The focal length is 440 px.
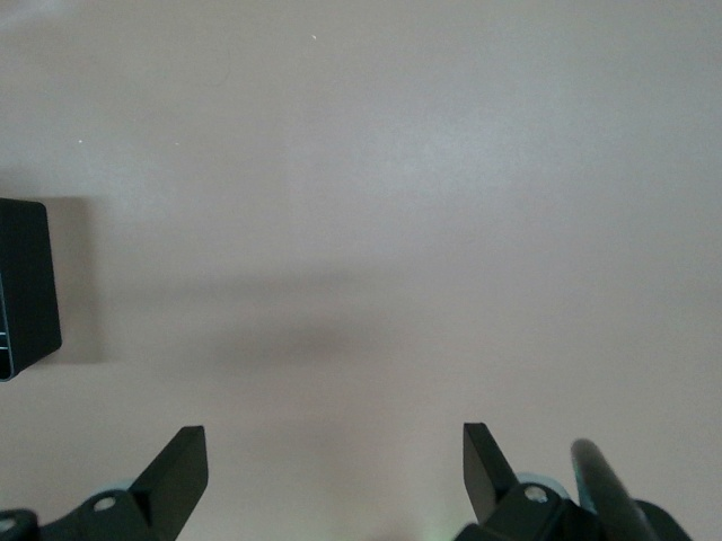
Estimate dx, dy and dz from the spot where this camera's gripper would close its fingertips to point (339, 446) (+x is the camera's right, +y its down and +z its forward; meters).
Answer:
(-0.027, 0.209, 0.506)

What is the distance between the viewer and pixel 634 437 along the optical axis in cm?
64.9

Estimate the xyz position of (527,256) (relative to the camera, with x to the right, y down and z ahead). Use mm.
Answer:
(231, -22, 614)

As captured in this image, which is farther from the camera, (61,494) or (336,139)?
(61,494)

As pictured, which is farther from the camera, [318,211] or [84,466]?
[84,466]

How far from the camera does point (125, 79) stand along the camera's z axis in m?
0.600

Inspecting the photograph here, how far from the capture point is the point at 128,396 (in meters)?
0.671

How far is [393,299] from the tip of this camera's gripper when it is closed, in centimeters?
47.1

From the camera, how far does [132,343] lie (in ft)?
2.159

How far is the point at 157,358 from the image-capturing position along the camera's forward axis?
2.167 ft

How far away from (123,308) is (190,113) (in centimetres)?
30.3

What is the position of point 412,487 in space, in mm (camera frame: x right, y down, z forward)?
(75, 336, 676)

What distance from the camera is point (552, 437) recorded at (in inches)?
25.76

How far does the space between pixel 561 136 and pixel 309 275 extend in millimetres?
396

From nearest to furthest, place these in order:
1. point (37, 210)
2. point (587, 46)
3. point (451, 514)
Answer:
1. point (587, 46)
2. point (37, 210)
3. point (451, 514)

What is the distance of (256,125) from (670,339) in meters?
0.664

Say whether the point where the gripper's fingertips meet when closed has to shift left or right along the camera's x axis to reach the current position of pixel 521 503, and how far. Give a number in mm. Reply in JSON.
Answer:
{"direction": "right", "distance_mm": 49}

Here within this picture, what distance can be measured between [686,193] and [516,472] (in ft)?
1.512

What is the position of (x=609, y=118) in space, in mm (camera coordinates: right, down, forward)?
(331, -207, 582)

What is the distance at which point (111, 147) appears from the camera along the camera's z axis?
0.614 meters

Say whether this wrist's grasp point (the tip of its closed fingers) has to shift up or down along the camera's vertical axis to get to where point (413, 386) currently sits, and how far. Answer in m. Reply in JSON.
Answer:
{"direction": "down", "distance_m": 0.110}

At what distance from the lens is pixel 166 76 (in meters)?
0.597

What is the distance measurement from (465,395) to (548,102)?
1.406 feet

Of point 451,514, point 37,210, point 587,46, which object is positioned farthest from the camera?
point 451,514

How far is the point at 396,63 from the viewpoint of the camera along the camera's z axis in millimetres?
582

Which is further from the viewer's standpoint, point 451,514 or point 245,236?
point 451,514

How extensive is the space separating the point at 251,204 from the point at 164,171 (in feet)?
0.434
